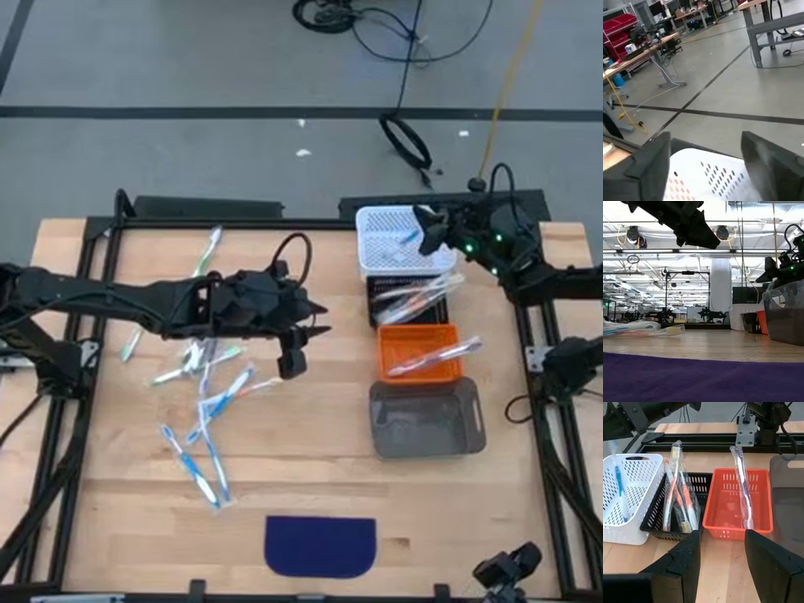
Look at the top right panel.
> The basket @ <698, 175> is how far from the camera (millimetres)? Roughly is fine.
roughly 254 mm
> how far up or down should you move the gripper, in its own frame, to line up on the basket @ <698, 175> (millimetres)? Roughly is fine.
down: 120 mm
